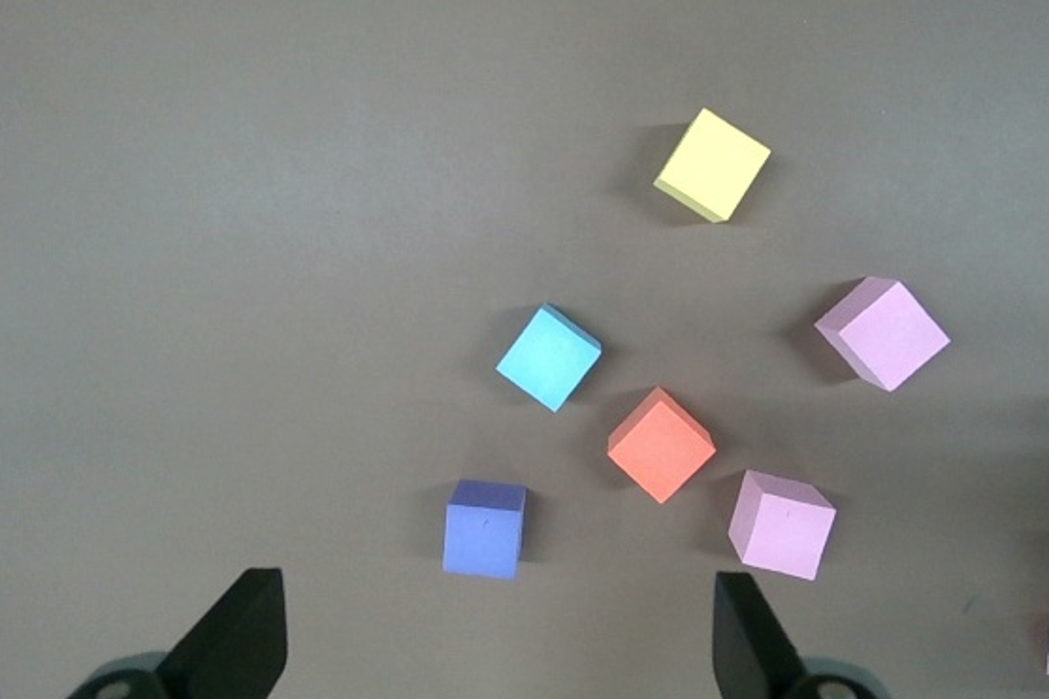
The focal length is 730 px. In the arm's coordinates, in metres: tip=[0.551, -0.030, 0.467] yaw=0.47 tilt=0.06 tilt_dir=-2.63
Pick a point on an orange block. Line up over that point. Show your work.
Orange block: pixel (658, 443)
Spot straight below the gripper: (562, 369)
Error right in the image: about 0.075 m
Error up in the image: about -0.060 m
Image right, in the arm's axes = (cos(yaw), sin(yaw)) = (cos(0.47), sin(0.47)) = (0.892, 0.453)
Image up, in the arm's axes = (-sin(yaw), cos(yaw)) = (-0.453, 0.892)
Move = error right * image right + error up * image up = 0.075 * (0.892, 0.453) + (-0.060) * (-0.453, 0.892) = (0.094, -0.020) m
Target = tip + move = (0.551, -0.030) + (0.094, -0.020) = (0.645, -0.050) m
Distance to move = sqrt(0.094^2 + (-0.020)^2) = 0.096 m
Lined up before the move (within 0.02 m)? 0.096 >= 0.02, so no
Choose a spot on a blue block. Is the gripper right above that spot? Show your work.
Blue block: pixel (552, 353)
Spot straight below the gripper: (562, 369)
Error right in the image: about -0.007 m
Error up in the image: about 0.013 m
Image right, in the arm's axes = (cos(yaw), sin(yaw)) = (cos(0.47), sin(0.47)) = (0.892, 0.453)
Image up, in the arm's axes = (-sin(yaw), cos(yaw)) = (-0.453, 0.892)
Move = error right * image right + error up * image up = -0.007 * (0.892, 0.453) + 0.013 * (-0.453, 0.892) = (-0.012, 0.008) m
Target = tip + move = (0.551, -0.030) + (-0.012, 0.008) = (0.539, -0.022) m
Distance to move = sqrt((-0.012)^2 + 0.008^2) = 0.014 m
Lined up (within 0.02 m)? 0.014 < 0.02, so yes
